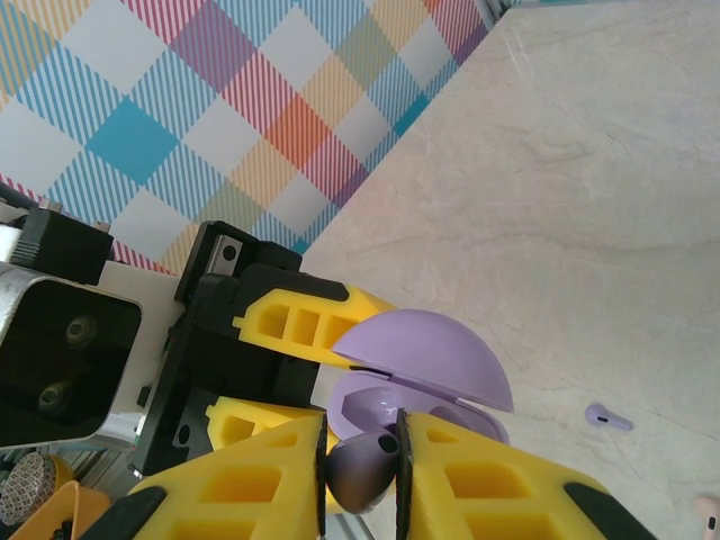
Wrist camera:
[request] How far is the point at (x=691, y=182) from where the picture was taken, in cm? A rough figure will do. Just the number.
[reply] 42
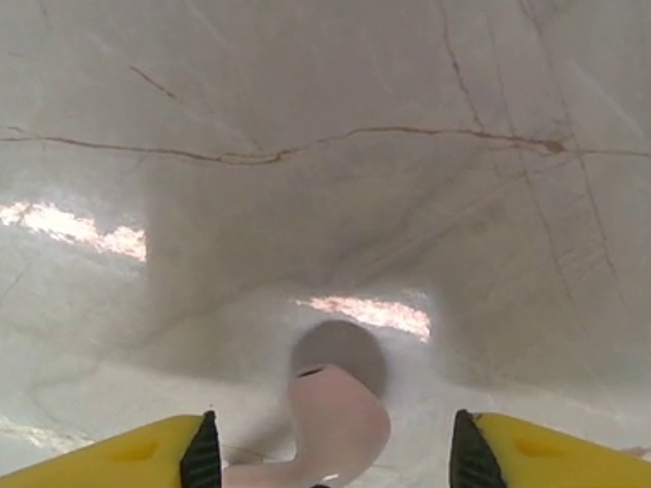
[request] How far is the point at (x=425, y=289) from where the picture was taken, in cm? A rough figure will do. Just the number.
[reply] 10
